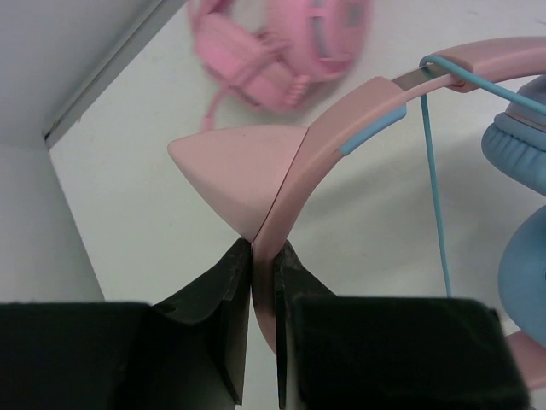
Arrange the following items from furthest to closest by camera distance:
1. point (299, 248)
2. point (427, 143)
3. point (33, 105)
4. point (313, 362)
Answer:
point (33, 105)
point (299, 248)
point (427, 143)
point (313, 362)

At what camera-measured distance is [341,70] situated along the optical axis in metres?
0.277

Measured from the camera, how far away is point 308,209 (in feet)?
1.086

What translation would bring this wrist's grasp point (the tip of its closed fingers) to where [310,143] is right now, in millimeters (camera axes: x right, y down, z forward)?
(18, -38, -38)

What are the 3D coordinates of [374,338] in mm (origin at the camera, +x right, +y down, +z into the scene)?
(10, 12, 32)

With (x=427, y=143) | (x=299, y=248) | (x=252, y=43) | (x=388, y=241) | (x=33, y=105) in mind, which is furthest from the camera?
(x=33, y=105)

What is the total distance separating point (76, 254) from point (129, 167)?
25.2cm

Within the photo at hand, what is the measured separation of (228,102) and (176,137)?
8.2 cm

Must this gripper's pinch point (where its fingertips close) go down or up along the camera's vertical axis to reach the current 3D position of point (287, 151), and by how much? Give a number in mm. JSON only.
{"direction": "up", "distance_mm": 37}

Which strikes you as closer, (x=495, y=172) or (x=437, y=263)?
(x=495, y=172)

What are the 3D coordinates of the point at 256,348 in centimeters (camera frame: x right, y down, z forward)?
(-2.1, 15.4, 36.7)

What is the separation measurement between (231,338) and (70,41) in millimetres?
525

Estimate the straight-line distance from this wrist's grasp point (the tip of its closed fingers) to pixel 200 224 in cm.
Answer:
25.7

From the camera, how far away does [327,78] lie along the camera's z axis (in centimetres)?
27.1

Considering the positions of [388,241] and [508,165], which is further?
[388,241]

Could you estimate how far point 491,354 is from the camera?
0.031 metres

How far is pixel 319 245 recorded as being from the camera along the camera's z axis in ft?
1.077

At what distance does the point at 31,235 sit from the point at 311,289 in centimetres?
61.4

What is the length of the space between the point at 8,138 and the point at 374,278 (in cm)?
63.3

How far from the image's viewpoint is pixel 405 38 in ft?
0.930

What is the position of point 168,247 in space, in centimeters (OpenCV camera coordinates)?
(-13.4, 4.7, 41.7)

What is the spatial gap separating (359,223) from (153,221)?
26.2cm

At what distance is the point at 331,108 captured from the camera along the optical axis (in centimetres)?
11.6

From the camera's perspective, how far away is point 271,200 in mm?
117

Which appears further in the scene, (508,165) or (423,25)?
(423,25)

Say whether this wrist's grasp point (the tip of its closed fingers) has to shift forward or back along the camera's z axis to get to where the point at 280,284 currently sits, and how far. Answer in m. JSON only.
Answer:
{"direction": "back", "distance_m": 0.056}

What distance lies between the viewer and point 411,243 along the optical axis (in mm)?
290
